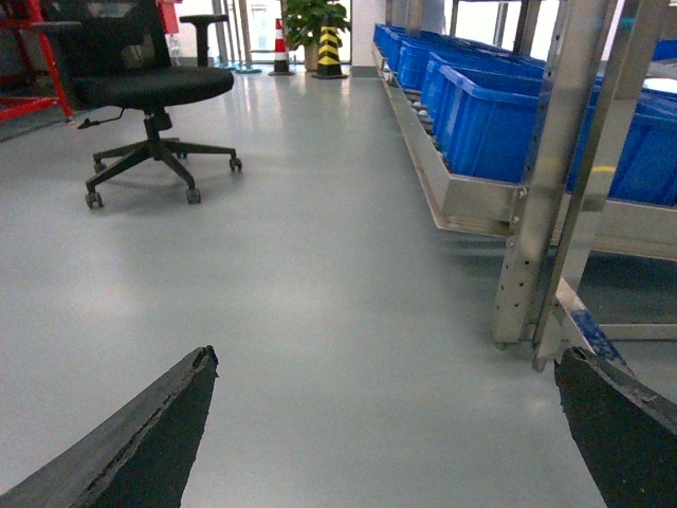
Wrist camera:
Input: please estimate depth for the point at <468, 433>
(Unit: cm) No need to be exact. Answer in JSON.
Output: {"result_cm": 75}
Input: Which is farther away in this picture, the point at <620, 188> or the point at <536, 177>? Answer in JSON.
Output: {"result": "point at <620, 188>"}
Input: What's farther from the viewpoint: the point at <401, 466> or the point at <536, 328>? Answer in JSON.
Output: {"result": "point at <536, 328>"}
